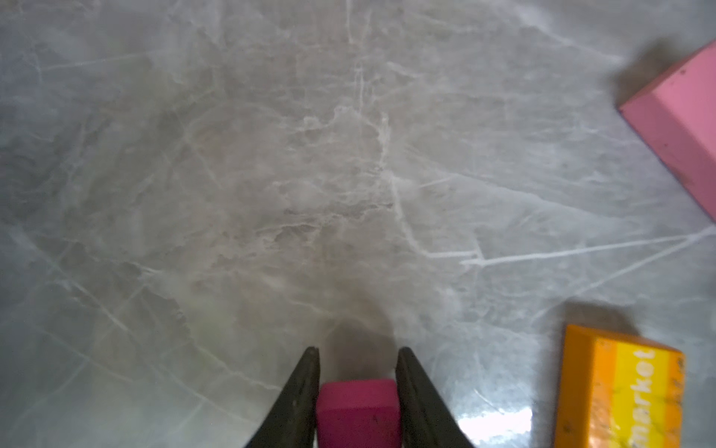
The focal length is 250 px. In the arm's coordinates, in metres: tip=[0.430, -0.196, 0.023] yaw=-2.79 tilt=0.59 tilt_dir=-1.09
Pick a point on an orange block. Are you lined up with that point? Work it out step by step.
Orange block: pixel (619, 392)
Where the gripper would land: (358, 355)
Error right in the picture ≈ 0.087 m
Error up in the picture ≈ -0.005 m
Picture right, in the arm's axes = (cos(yaw), sin(yaw)) = (cos(-2.79), sin(-2.79)) = (-0.939, -0.344)
Picture up, in the arm's axes = (-sin(yaw), cos(yaw)) = (0.344, -0.939)
Move = error right × picture right + error up × picture up = 0.087 × (-0.939, -0.344) + (-0.005) × (0.344, -0.939) = (-0.083, -0.025) m
Goal = tip + move = (0.430, -0.196) + (-0.083, -0.025) = (0.347, -0.221) m
Length of the move = √((-0.083)² + (-0.025)²) = 0.087 m
Lined up (within 0.02 m)? 0.087 ≥ 0.02, so no
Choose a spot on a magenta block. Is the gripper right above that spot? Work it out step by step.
Magenta block: pixel (358, 407)
Where the gripper would land: (358, 355)
Error right in the picture ≈ 0.001 m
Error up in the picture ≈ -0.009 m
Picture right, in the arm's axes = (cos(yaw), sin(yaw)) = (cos(-2.79), sin(-2.79)) = (-0.939, -0.344)
Picture up, in the arm's axes = (-sin(yaw), cos(yaw)) = (0.344, -0.939)
Move = error right × picture right + error up × picture up = 0.001 × (-0.939, -0.344) + (-0.009) × (0.344, -0.939) = (-0.004, 0.008) m
Goal = tip + move = (0.430, -0.196) + (-0.004, 0.008) = (0.426, -0.188) m
Length of the move = √((-0.004)² + 0.008²) = 0.009 m
Lined up (within 0.02 m)? 0.009 < 0.02, so yes
